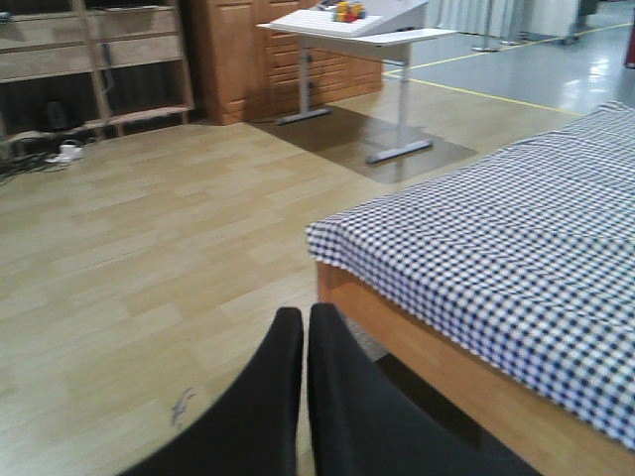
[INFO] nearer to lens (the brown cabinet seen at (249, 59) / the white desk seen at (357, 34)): the white desk
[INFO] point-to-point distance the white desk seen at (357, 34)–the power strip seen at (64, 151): 1.85 m
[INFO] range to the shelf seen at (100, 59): 3.07 m
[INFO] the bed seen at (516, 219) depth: 1.09 m
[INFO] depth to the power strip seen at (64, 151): 2.95 m
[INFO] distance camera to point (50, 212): 2.35 m
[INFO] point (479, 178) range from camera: 1.31 m
